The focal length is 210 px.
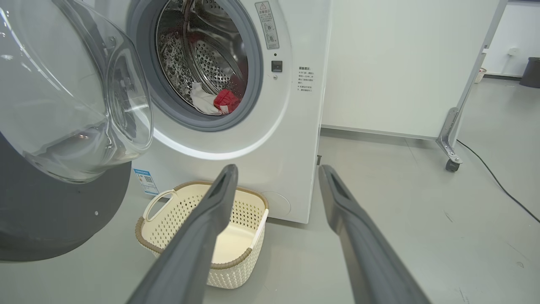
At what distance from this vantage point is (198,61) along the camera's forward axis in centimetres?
78.5

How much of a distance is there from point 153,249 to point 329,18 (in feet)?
1.767

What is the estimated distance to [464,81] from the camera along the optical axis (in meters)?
0.781

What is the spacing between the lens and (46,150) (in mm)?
235

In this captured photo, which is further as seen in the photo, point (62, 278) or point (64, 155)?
point (62, 278)

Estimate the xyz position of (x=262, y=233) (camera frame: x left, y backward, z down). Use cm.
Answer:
(1.7, -47.4, 15.3)

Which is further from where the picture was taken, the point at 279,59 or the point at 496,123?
the point at 496,123

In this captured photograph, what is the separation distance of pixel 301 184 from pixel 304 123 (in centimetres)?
17.0

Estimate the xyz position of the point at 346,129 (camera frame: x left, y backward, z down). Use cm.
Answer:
(-39.2, -104.2, -19.4)

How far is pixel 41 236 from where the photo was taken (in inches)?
9.06

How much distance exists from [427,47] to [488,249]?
72.4cm

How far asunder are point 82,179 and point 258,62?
0.357 metres

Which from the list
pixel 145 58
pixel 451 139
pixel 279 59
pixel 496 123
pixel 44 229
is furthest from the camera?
pixel 496 123

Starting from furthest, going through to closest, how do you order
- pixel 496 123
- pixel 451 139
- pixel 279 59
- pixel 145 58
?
pixel 496 123 > pixel 451 139 > pixel 145 58 > pixel 279 59

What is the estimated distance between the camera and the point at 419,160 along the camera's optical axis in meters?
0.934

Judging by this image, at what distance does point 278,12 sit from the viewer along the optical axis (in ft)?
1.174

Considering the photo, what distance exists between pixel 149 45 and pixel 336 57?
712mm

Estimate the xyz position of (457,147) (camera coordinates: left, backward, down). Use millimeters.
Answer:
(-963, -1017, -103)

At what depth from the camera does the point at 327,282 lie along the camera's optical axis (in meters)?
0.501

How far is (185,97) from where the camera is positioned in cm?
59.2

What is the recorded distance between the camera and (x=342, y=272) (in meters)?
0.520

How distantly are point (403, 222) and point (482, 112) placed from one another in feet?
4.902
